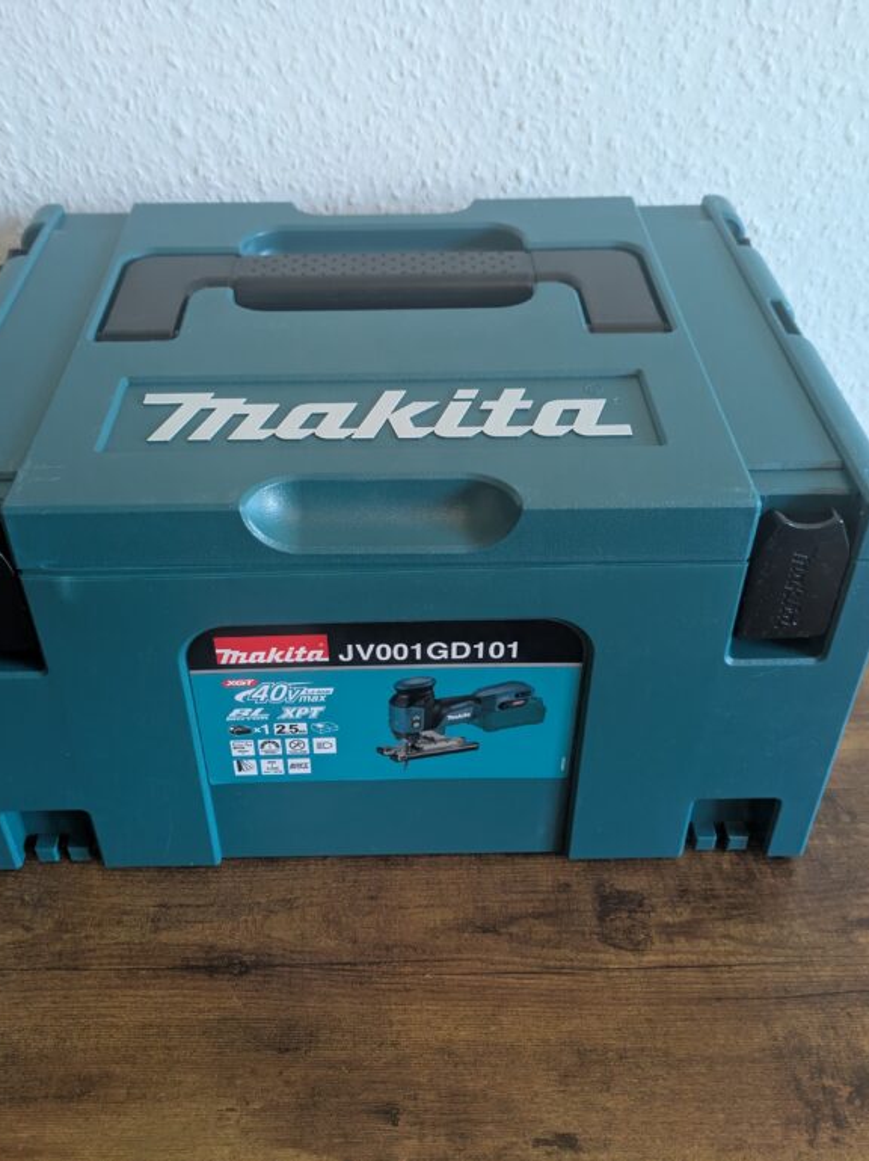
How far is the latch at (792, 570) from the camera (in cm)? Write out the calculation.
Edge pixels: (828, 509), (798, 645)
Actual size ≈ 5.5 cm
Size in pixels = √((828 - 798)² + (645 - 509)²) = 139 px
Focal length ≈ 1120 px
Distance = focal length · actual size / size in pixels = 1120 · 5.5 / 139 = 44.3 cm
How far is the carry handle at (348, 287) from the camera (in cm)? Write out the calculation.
Edge pixels: (111, 298), (656, 287)
Actual size ≈ 26.8 cm
Size in pixels = √((656 - 111)² + (298 - 287)²) = 545 px
Distance = focal length · actual size / size in pixels = 1120 · 26.8 / 545 = 55.1 cm
